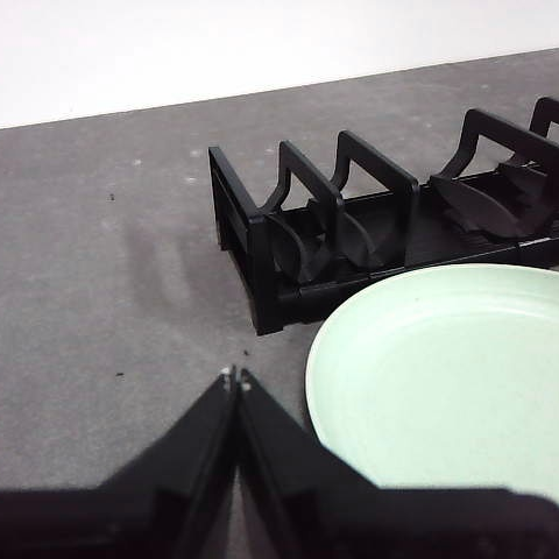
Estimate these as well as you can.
The approach depth from the fingertips to the green plate at (460, 386) is about 133mm.
To be in line with the green plate at (460, 386), the fingertips should slide 115mm right.
